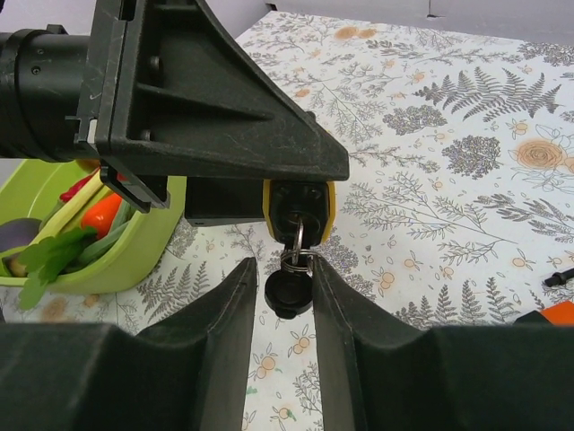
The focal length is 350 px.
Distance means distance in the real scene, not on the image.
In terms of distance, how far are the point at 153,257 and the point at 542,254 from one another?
0.39 meters

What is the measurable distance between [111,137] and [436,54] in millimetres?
507

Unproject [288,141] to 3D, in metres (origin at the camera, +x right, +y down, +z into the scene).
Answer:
(0.000, -0.029, 0.132)

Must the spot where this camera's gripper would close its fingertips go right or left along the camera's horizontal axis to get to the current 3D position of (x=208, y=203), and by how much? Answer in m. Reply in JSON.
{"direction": "left", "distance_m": 0.041}

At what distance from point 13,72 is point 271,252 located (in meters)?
0.27

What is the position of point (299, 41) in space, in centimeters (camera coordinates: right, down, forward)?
(2.1, -32.1, 63.4)

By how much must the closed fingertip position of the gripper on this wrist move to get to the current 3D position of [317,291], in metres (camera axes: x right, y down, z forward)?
(0.011, 0.005, -0.033)

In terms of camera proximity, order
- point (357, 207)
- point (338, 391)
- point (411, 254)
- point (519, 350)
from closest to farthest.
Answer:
point (519, 350) → point (338, 391) → point (411, 254) → point (357, 207)

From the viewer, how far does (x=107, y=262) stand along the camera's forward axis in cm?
33.7

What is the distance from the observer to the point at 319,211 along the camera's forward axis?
0.15m

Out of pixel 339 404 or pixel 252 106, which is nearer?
pixel 339 404

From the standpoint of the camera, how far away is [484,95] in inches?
16.42

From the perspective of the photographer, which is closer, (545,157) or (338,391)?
(338,391)

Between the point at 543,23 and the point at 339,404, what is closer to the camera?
the point at 339,404

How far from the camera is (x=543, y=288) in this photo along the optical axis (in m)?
0.28

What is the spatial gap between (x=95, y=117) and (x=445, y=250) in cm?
29.9

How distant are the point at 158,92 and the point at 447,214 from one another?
30.2 centimetres

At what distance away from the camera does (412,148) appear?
1.326 ft

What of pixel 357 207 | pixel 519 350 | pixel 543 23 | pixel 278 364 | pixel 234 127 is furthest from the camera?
pixel 543 23

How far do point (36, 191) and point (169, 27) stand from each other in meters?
0.51

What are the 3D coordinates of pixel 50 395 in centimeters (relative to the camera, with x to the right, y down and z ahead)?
(-2.1, 1.5, 3.0)

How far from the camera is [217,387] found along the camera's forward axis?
0.07 metres

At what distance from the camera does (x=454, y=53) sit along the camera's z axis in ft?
1.57

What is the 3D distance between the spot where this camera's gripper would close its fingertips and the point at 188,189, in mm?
78

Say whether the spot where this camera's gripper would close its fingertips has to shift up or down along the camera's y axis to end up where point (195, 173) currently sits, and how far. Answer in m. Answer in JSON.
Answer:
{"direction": "up", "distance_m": 0.035}

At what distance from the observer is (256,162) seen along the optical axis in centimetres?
12.6

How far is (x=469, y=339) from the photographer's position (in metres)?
0.03
